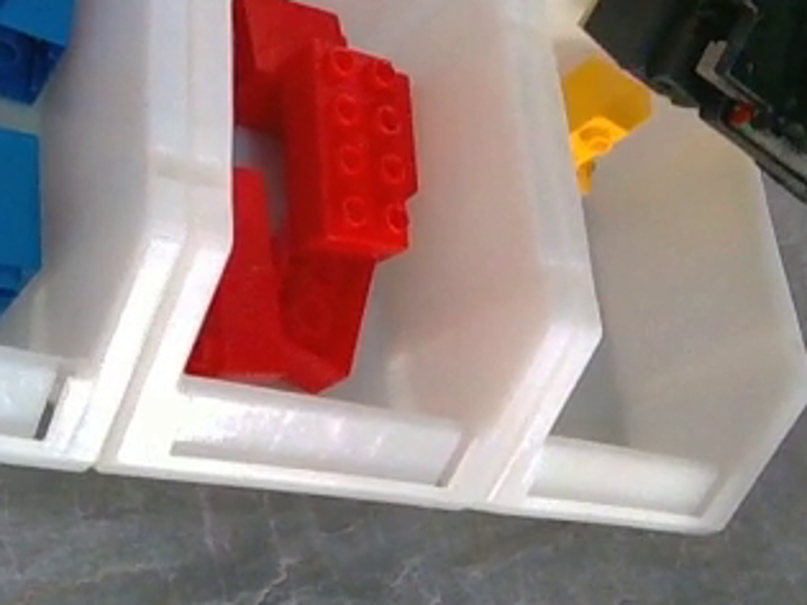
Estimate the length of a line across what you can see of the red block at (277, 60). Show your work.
Physical size ≈ 4.4 cm
Opposite edges: (259, 128), (294, 2)
Size in pixels = sqrt((294 - 259)^2 + (128 - 2)^2) = 131 px
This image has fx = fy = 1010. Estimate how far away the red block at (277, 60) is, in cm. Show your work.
Depth = focal length * physical size / size in pixels = 1010 * 4.4 / 131 = 33.9 cm
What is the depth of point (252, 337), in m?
0.276
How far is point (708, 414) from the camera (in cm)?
37.2
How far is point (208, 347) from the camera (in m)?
0.270
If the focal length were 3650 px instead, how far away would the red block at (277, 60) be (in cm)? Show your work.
Depth = focal length * physical size / size in pixels = 3650 * 4.4 / 131 = 122.6 cm
